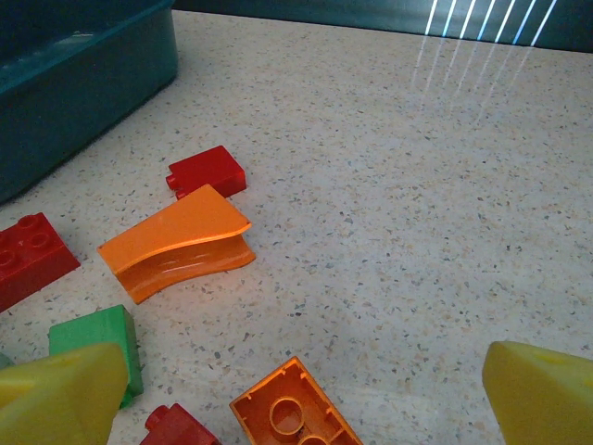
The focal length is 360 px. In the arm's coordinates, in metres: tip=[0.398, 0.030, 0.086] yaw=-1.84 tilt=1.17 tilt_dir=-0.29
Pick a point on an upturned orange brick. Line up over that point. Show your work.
Upturned orange brick: at (292, 412)
Going straight down, the gripper lands at: (297, 414)
Error right in the picture ≈ -0.002 m
Error up in the picture ≈ 0.001 m
Picture right, in the arm's axes = (cos(yaw), sin(yaw)) = (cos(-1.84), sin(-1.84)) = (-0.266, -0.964)
Picture up, in the arm's axes = (-sin(yaw), cos(yaw)) = (0.964, -0.266)
Move = error right * picture right + error up * picture up = -0.002 * (-0.266, -0.964) + 0.001 * (0.964, -0.266) = (0.001, 0.002) m
Goal = tip + move = (0.398, 0.030) + (0.001, 0.002) = (0.399, 0.032) m
Distance to move = sqrt(0.001^2 + 0.002^2) = 0.002 m
Already lined up (within 0.02 m)? 0.002 < 0.02, so yes
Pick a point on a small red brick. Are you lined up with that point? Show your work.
Small red brick: at (206, 171)
Going straight down, the gripper lands at: (297, 414)
Error right in the picture ≈ -0.057 m
Error up in the picture ≈ 0.139 m
Picture right, in the arm's axes = (cos(yaw), sin(yaw)) = (cos(-1.84), sin(-1.84)) = (-0.266, -0.964)
Picture up, in the arm's axes = (-sin(yaw), cos(yaw)) = (0.964, -0.266)
Move = error right * picture right + error up * picture up = -0.057 * (-0.266, -0.964) + 0.139 * (0.964, -0.266) = (0.149, 0.018) m
Goal = tip + move = (0.398, 0.030) + (0.149, 0.018) = (0.547, 0.048) m
Distance to move = sqrt(0.149^2 + 0.018^2) = 0.150 m
Lined up (within 0.02 m)? 0.150 >= 0.02, so no
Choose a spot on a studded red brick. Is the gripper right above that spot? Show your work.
Studded red brick: at (28, 245)
Going straight down, the gripper lands at: (297, 414)
Error right in the picture ≈ -0.138 m
Error up in the picture ≈ 0.078 m
Picture right, in the arm's axes = (cos(yaw), sin(yaw)) = (cos(-1.84), sin(-1.84)) = (-0.266, -0.964)
Picture up, in the arm's axes = (-sin(yaw), cos(yaw)) = (0.964, -0.266)
Move = error right * picture right + error up * picture up = -0.138 * (-0.266, -0.964) + 0.078 * (0.964, -0.266) = (0.112, 0.112) m
Goal = tip + move = (0.398, 0.030) + (0.112, 0.112) = (0.510, 0.142) m
Distance to move = sqrt(0.112^2 + 0.112^2) = 0.158 m
Lined up (within 0.02 m)? 0.158 >= 0.02, so no
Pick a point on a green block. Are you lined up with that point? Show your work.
Green block: at (100, 324)
Going straight down, the gripper lands at: (297, 414)
Error right in the picture ≈ -0.088 m
Error up in the picture ≈ 0.038 m
Picture right, in the arm's axes = (cos(yaw), sin(yaw)) = (cos(-1.84), sin(-1.84)) = (-0.266, -0.964)
Picture up, in the arm's axes = (-sin(yaw), cos(yaw)) = (0.964, -0.266)
Move = error right * picture right + error up * picture up = -0.088 * (-0.266, -0.964) + 0.038 * (0.964, -0.266) = (0.060, 0.075) m
Goal = tip + move = (0.398, 0.030) + (0.060, 0.075) = (0.458, 0.105) m
Distance to move = sqrt(0.060^2 + 0.075^2) = 0.096 m
Lined up (within 0.02 m)? 0.096 >= 0.02, so no
